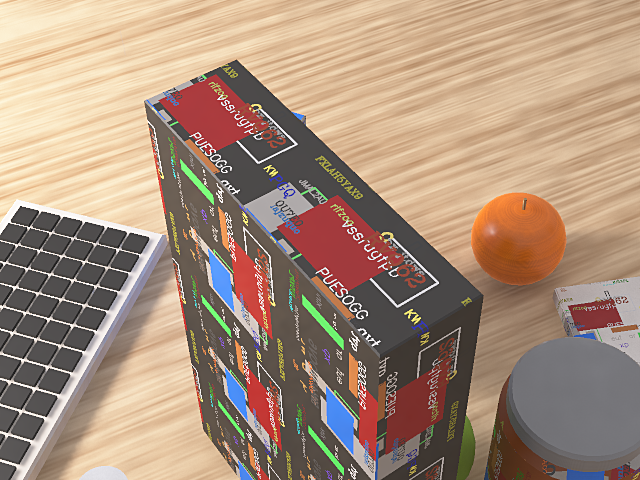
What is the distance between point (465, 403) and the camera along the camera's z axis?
0.494m

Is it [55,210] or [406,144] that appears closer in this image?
[55,210]

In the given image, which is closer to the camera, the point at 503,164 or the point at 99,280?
the point at 99,280

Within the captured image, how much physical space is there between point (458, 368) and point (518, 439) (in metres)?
0.151

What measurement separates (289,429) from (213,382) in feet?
0.339

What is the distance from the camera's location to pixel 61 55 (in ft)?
3.321

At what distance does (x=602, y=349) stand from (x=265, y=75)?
0.475 m

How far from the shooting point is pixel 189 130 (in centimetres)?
50.5

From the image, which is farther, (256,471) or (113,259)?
(113,259)

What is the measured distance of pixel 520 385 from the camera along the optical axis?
60.2 centimetres

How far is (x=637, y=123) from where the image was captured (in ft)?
3.072

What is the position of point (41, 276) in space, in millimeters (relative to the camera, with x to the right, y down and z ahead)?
(-207, 27, 811)

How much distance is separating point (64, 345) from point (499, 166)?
381mm

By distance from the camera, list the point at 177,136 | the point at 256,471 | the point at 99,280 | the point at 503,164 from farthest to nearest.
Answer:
1. the point at 503,164
2. the point at 99,280
3. the point at 256,471
4. the point at 177,136

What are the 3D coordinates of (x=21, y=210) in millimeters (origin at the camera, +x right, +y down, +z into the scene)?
(-235, -23, 856)

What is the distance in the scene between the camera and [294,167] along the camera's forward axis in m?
0.487

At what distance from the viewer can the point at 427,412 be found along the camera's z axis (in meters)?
0.475

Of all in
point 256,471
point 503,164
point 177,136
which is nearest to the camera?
point 177,136

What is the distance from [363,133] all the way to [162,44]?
22.4 centimetres

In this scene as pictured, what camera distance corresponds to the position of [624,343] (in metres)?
0.767

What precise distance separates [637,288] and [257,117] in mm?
402

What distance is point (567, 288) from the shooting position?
2.629 feet

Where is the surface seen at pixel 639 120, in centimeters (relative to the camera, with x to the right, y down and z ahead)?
(27.5, -10.3, 93.9)
